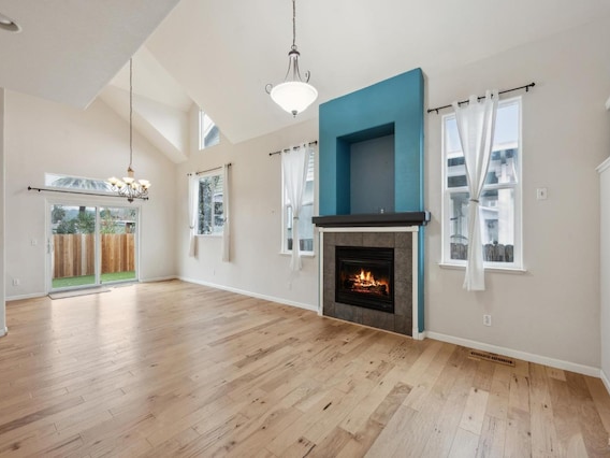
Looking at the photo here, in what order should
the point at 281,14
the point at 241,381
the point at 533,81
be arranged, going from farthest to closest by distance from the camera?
the point at 281,14 > the point at 533,81 > the point at 241,381

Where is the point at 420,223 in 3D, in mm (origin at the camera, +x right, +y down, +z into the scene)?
(1429, -72, 3427)

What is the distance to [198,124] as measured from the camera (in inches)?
289

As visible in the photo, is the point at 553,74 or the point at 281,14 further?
the point at 281,14

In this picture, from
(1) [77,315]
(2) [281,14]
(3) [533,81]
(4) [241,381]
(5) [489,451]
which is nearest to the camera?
(5) [489,451]

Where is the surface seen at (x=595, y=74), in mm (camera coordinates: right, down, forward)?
(2754, -1460, 2645)

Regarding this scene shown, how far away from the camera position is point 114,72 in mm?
2898

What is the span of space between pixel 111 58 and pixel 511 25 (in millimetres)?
4088

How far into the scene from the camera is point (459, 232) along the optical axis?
3446mm

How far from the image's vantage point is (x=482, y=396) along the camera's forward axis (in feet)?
7.49

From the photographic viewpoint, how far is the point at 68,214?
20.9ft

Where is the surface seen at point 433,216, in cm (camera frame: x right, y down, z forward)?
(164, -16, 353)

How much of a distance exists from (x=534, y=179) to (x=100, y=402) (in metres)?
4.50

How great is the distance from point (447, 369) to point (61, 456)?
10.0ft

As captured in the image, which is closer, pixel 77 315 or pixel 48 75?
pixel 48 75

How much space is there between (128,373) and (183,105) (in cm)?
703

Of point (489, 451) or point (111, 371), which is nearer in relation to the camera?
point (489, 451)

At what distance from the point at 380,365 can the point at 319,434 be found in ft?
3.88

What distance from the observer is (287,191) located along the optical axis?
5048 mm

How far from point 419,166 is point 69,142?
24.3 feet

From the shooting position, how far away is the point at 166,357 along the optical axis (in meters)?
2.97

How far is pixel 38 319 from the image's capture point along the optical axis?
13.9ft

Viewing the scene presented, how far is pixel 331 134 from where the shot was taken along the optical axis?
437 cm
